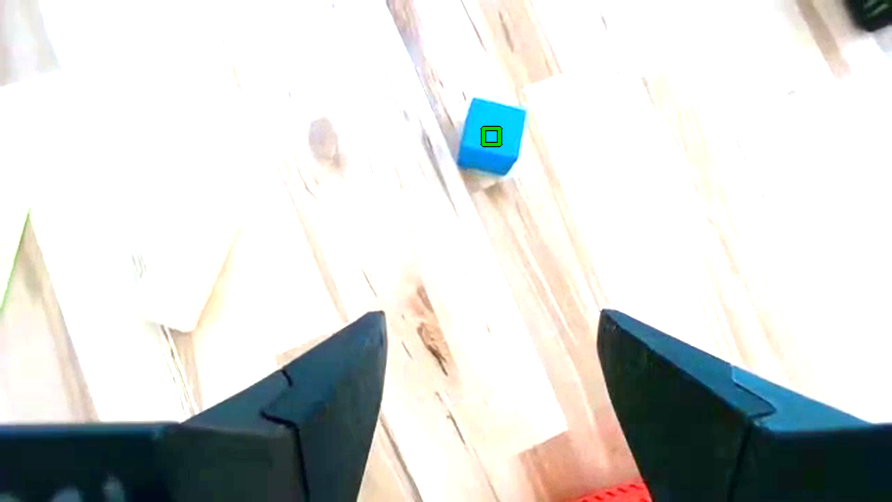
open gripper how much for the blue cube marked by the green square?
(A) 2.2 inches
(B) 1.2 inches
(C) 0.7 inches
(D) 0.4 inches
B
